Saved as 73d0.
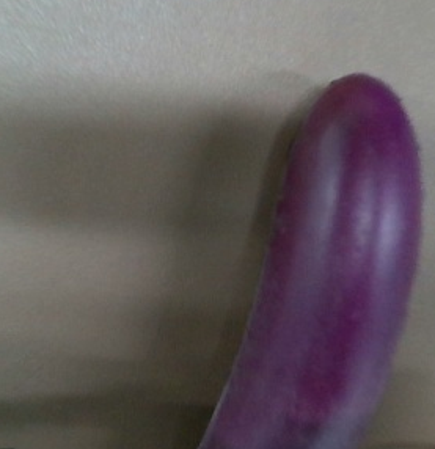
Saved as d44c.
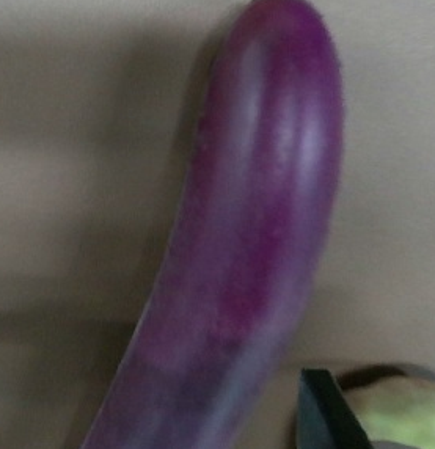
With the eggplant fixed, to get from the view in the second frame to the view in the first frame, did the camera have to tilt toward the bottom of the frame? No.
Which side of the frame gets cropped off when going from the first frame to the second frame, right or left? Left.
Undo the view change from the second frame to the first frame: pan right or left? Right.
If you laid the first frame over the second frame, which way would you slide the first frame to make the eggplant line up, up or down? Up.
